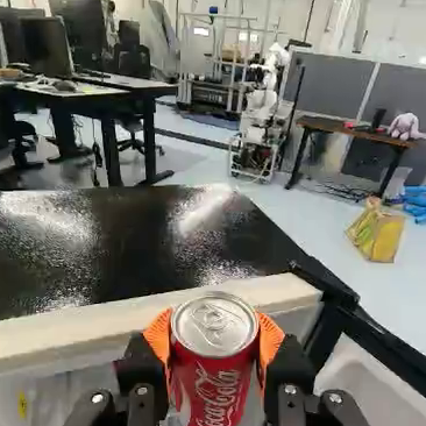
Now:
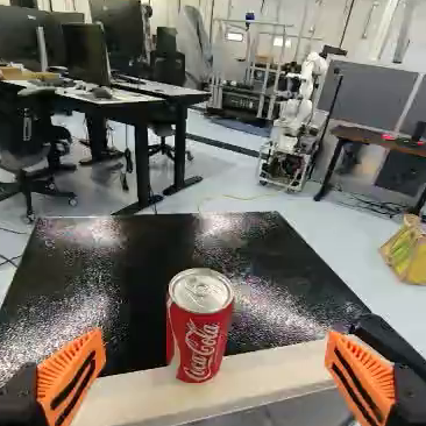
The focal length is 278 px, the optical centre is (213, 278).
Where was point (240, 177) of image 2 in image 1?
[212, 170]
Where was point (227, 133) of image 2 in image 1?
[197, 127]
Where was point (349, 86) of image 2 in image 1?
[311, 77]
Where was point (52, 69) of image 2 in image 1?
[13, 65]
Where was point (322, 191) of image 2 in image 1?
[292, 180]
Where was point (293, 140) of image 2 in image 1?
[261, 131]
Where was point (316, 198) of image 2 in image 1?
[286, 187]
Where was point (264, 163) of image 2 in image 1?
[235, 155]
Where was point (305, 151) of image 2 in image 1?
[273, 142]
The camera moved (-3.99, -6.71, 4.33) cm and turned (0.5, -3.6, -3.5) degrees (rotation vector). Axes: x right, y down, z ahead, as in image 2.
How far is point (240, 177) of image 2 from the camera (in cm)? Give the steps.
In image 1: (212, 170)
Lens distortion: small
With the camera's turn undone = (212, 170) rotated by (-0.5, 3.6, 3.5) degrees = (236, 173)
Parallax in x = 236 - 240 = -4 px, too small to triangulate
Estimated depth: about 313.6 cm
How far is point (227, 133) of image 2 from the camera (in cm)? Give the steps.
In image 1: (197, 127)
Lens distortion: small
With the camera's turn undone = (197, 127) rotated by (-0.5, 3.6, 3.5) degrees = (224, 130)
Parallax in x = 224 - 227 = -3 px, too small to triangulate
Estimated depth: about 472.4 cm
